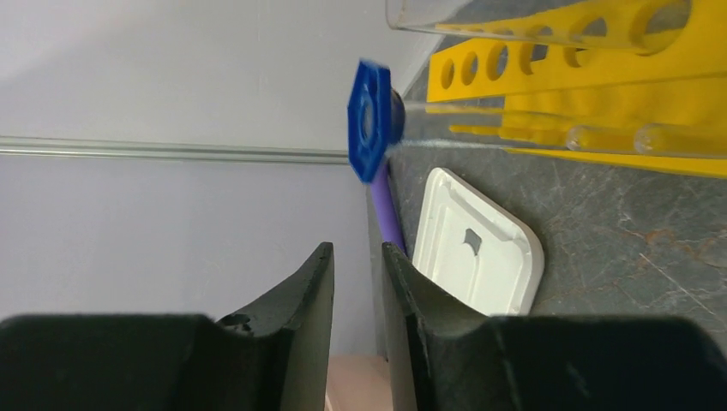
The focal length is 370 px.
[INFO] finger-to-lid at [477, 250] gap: 0.279m
